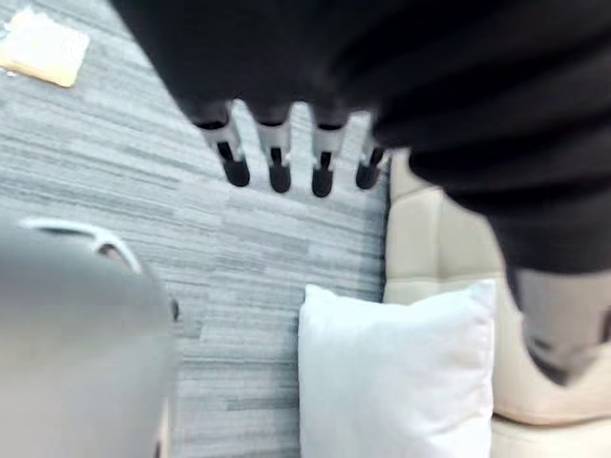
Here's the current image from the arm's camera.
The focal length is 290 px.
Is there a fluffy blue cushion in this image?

no

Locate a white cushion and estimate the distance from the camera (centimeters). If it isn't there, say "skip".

(401, 381), 37.1 cm

